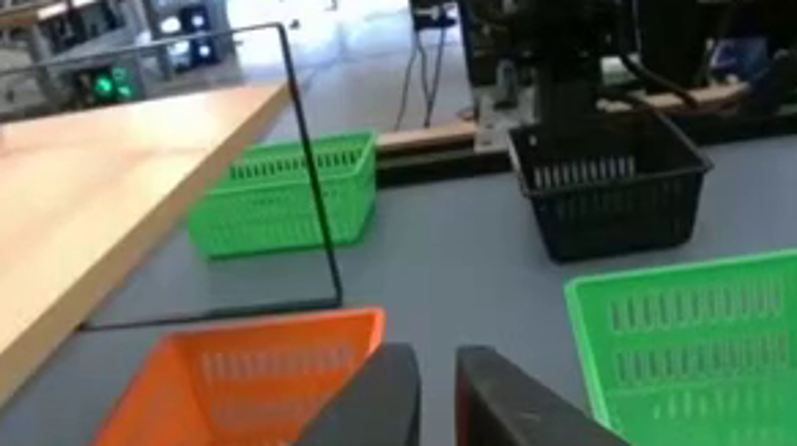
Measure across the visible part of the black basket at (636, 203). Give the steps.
True size ~ 10.8 cm
Edges: (526, 196), (708, 170)
Apparent size = sqrt((708 - 526)**2 + (196 - 170)**2) = 184 px
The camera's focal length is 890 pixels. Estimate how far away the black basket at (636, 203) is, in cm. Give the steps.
Distance = focal length * true size / apparent size = 890 * 10.8 / 184 = 52.2 cm
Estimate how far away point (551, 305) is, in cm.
51.5
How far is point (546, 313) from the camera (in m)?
0.505
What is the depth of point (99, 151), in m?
0.431
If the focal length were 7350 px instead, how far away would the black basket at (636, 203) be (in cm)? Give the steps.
Distance = focal length * true size / apparent size = 7350 * 10.8 / 184 = 431.4 cm
